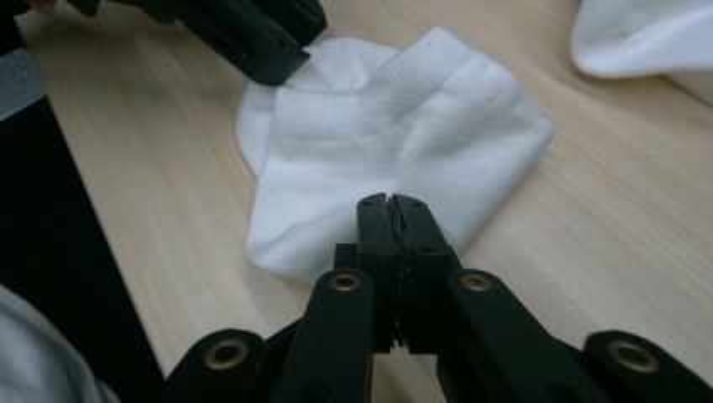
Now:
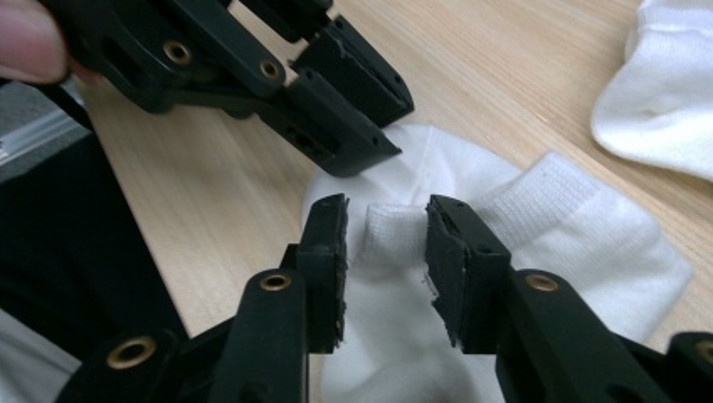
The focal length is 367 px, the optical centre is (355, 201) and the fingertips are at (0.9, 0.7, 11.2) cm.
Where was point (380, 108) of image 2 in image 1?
[297, 25]
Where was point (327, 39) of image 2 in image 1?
out of view
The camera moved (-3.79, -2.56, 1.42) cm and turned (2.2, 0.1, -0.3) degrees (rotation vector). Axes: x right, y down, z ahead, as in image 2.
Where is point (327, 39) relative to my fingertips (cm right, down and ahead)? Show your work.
Same point in image 1: out of view, so can't triangulate
Depth by eye ≈ 11.6 cm
Right of the camera = (x - centre x) × depth / focal length = (327 - 355) × 11.6 / 367 = -0.9 cm
Down from the camera = (y - centre y) × depth / focal length = (39 - 201) × 11.6 / 367 = -5.1 cm
Offset = (right, down, depth) - fingertips = (-0.9, -5.1, 11.6) - (0.9, 0.7, 11.2) = (-1.8, -5.8, 0.4) cm
Between the fingers? no
